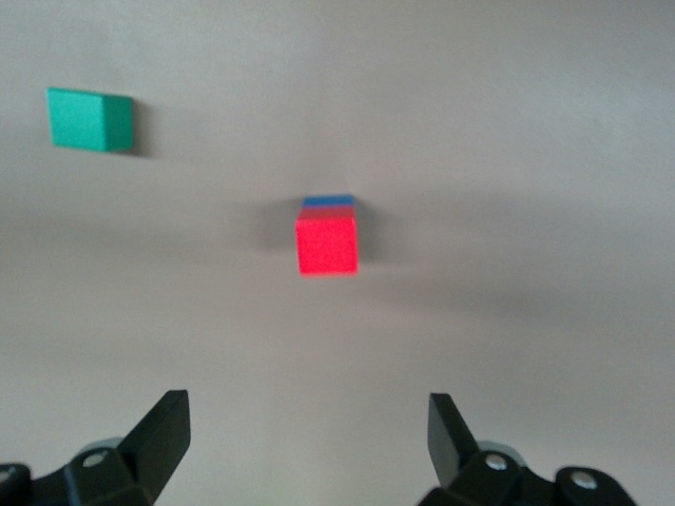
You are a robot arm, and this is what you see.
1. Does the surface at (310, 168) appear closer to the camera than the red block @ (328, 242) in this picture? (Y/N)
N
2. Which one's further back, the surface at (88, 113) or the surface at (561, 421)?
the surface at (561, 421)
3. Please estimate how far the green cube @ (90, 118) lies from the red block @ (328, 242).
about 9.1 inches
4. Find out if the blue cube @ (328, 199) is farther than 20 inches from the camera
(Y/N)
N
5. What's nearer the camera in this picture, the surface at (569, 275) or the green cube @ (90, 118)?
the green cube @ (90, 118)
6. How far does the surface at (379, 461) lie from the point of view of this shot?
about 20.8 inches
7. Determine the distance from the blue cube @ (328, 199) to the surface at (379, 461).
about 13.8 inches
